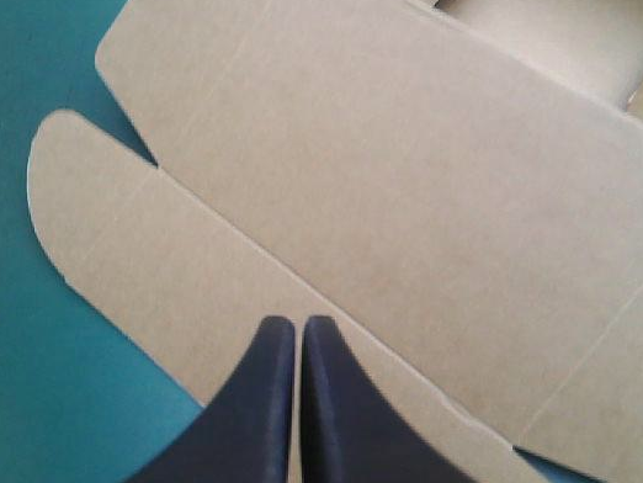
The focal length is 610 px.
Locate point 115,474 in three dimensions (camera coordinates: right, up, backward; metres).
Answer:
(-0.120, -0.135, -0.362)

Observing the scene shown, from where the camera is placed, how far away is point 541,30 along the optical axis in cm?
46.1

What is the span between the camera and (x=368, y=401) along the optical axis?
0.089 m

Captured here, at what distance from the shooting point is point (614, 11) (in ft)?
1.519

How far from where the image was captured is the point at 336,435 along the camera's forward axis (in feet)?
0.263

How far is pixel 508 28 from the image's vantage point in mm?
463

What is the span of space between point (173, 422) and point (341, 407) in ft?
1.020

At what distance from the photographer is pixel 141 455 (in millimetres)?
364

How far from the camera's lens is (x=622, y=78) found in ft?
1.459

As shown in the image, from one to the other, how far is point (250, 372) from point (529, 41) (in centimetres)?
43.4

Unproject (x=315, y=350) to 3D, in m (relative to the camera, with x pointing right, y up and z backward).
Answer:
(-0.001, -0.018, -0.103)

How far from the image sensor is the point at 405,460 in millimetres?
75

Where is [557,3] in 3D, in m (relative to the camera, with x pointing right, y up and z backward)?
(0.180, 0.183, -0.468)

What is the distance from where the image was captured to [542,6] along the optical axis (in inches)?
18.40
